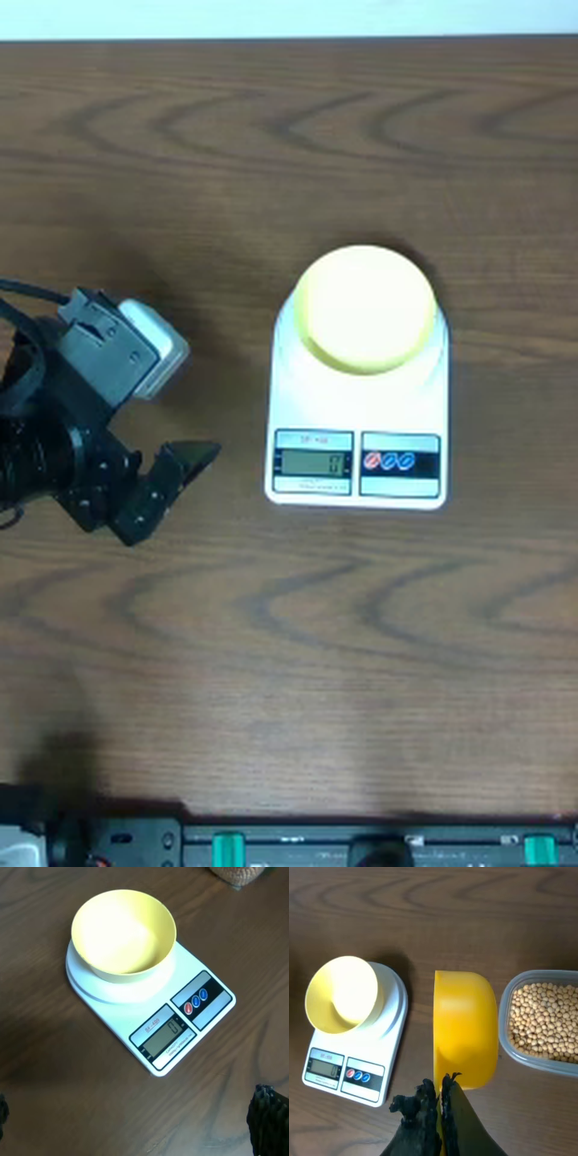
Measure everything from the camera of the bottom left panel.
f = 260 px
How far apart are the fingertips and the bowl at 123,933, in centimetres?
27.5 centimeters
